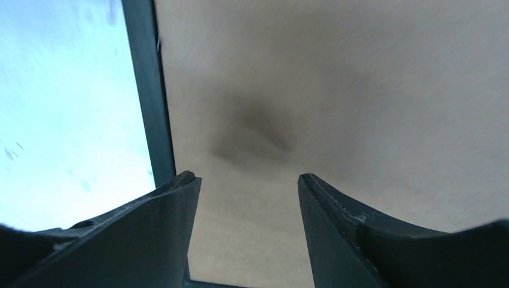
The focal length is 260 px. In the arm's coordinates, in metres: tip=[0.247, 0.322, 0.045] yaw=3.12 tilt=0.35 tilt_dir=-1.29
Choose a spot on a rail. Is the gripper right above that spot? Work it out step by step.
Rail: pixel (147, 90)
Going straight down, the gripper lands at: (252, 149)
Offset right in the image: about -0.065 m
Offset up in the image: about 0.039 m
Image right, in the arm's axes = (cos(yaw), sin(yaw)) = (cos(3.12), sin(3.12)) = (-1.000, 0.022)
Image up, in the arm's axes = (-sin(yaw), cos(yaw)) = (-0.022, -1.000)
Move = offset right * image right + offset up * image up = -0.065 * (-1.000, 0.022) + 0.039 * (-0.022, -1.000) = (0.064, -0.040) m
Target = tip + move = (0.247, 0.322) + (0.064, -0.040) = (0.311, 0.282) m
Distance to move = sqrt(0.064^2 + (-0.040)^2) = 0.075 m
Lined up (within 0.02 m)? 0.075 >= 0.02, so no
